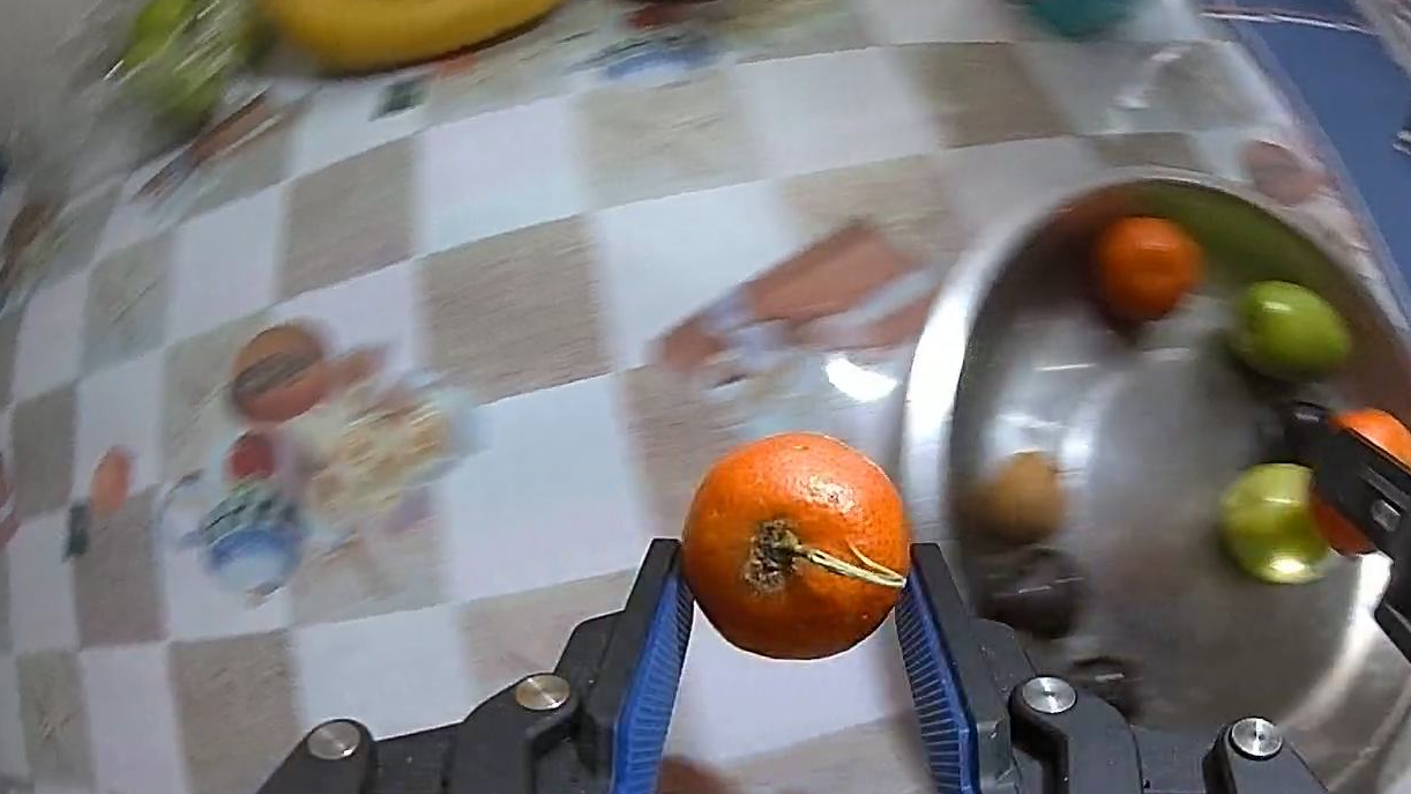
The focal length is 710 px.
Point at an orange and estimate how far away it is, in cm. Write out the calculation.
Location: (796, 531)
Endpoints: (682, 546), (908, 546)
Apparent size = 908 - 682 = 226 px
Real size ≈ 3.3 cm
Depth = focal length * real size / apparent size = 710 * 3.3 / 226 = 10.4 cm
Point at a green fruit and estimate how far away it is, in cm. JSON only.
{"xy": [1290, 333], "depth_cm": 21.0}
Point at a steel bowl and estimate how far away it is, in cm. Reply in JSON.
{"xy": [1149, 422], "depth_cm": 22.6}
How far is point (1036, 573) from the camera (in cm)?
18.8
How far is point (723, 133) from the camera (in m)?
0.257
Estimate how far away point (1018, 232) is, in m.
0.211
